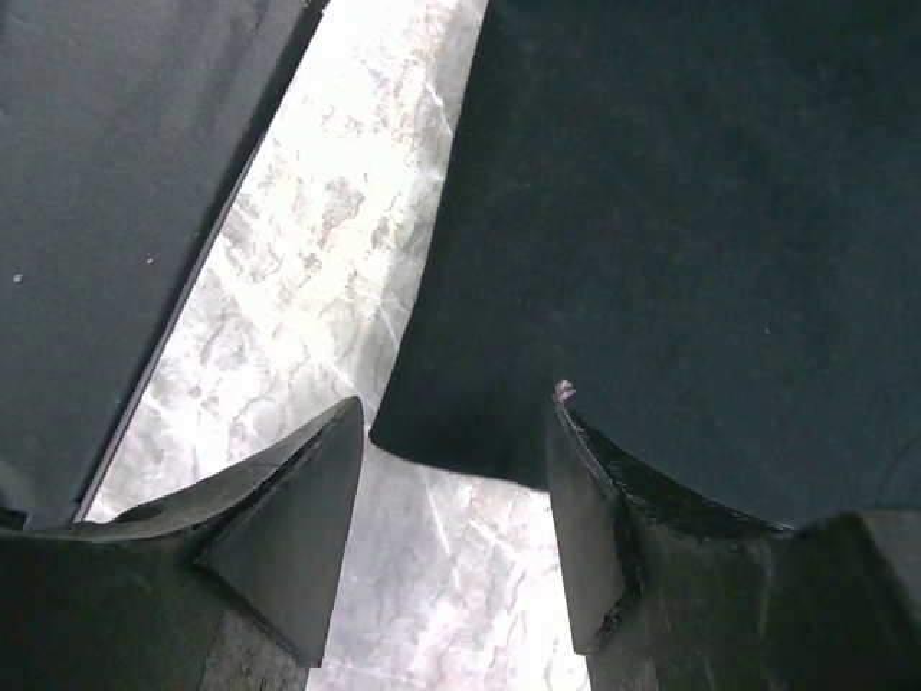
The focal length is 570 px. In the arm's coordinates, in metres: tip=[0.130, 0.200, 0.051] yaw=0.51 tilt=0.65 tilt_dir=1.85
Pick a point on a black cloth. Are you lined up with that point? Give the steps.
Black cloth: at (679, 229)
Where the gripper would land, going straight down: (435, 365)
Error right in the picture ≈ 0.083 m
Error up in the picture ≈ 0.045 m
Picture right, in the arm's axes = (cos(yaw), sin(yaw)) = (cos(0.51), sin(0.51)) = (0.873, 0.488)
Picture up, in the arm's axes = (-sin(yaw), cos(yaw)) = (-0.488, 0.873)
Move = error right · picture right + error up · picture up = 0.083 · (0.873, 0.488) + 0.045 · (-0.488, 0.873) = (0.050, 0.080) m
Target = tip + move = (0.130, 0.200) + (0.050, 0.080) = (0.180, 0.280) m
Distance to move = √(0.050² + 0.080²) = 0.094 m
Lined up (within 0.02 m)? 0.094 ≥ 0.02, so no
